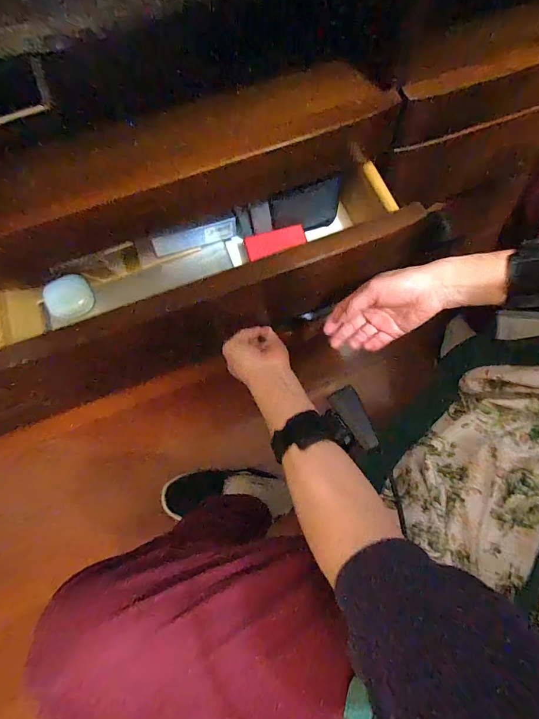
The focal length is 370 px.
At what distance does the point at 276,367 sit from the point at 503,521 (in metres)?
0.256

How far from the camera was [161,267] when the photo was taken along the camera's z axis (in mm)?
513

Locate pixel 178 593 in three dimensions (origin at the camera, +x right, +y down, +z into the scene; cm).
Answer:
(-6.7, 17.4, 28.1)

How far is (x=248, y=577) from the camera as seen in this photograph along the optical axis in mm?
299

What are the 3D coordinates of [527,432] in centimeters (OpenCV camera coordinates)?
(24.4, 6.8, 32.8)

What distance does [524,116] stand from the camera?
40.9 cm

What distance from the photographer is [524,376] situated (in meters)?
0.361

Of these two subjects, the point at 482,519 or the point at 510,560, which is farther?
the point at 482,519

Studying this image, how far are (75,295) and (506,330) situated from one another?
0.499 meters

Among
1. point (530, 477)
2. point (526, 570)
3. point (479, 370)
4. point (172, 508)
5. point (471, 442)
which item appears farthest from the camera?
point (172, 508)

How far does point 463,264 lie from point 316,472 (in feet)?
0.798

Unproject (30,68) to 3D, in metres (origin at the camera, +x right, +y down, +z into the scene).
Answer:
(-0.231, -0.286, 0.373)

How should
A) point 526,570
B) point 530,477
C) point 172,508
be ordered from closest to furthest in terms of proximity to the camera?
point 526,570, point 530,477, point 172,508

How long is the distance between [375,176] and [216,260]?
23.9cm

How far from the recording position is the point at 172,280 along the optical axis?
1.717ft

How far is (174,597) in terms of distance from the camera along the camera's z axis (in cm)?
27.9

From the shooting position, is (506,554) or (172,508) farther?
(172,508)

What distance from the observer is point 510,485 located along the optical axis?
1.015 ft

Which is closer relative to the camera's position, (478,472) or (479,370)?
(478,472)

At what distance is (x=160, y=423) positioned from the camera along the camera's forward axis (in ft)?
2.549

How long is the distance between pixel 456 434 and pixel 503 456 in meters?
0.062

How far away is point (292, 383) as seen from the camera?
39.4cm

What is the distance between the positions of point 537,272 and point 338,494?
270mm
